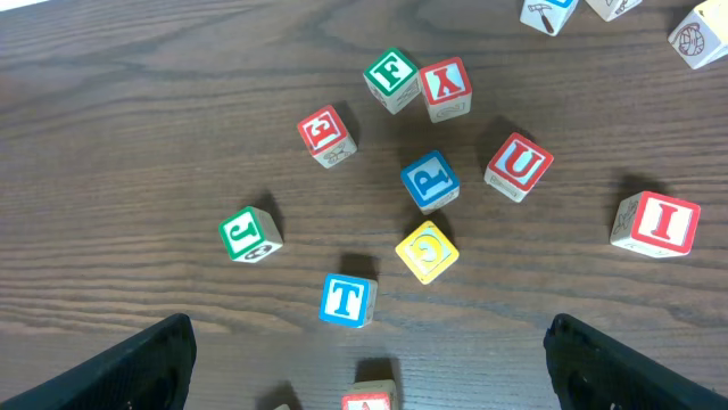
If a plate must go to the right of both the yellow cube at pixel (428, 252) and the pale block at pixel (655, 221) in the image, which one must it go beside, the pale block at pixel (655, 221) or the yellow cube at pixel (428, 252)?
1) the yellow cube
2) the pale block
2)
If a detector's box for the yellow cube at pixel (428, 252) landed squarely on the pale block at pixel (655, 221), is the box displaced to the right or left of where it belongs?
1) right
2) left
1)
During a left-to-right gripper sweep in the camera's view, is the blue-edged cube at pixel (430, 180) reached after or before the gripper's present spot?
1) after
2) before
1)
